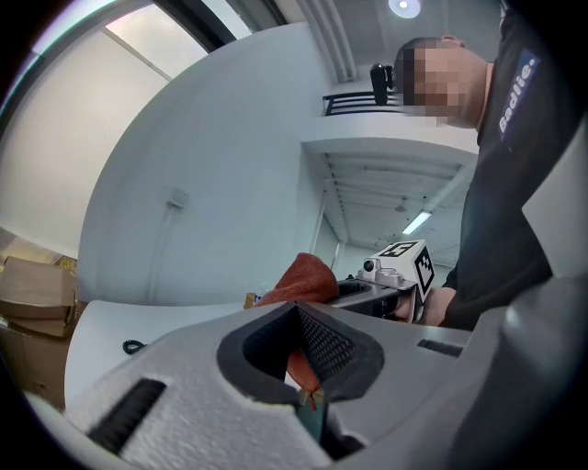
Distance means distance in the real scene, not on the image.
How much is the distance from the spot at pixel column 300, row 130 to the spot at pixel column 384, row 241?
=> 399.6cm
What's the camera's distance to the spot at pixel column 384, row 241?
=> 386.2cm
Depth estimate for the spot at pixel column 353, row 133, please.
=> 112.5cm
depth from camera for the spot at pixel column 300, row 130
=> 130.2cm
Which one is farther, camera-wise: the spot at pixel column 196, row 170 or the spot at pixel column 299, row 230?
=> the spot at pixel column 299, row 230
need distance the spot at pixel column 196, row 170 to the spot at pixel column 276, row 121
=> 80.6cm
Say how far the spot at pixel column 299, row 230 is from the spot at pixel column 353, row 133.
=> 122.7cm
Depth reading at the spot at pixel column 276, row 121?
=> 96.4cm
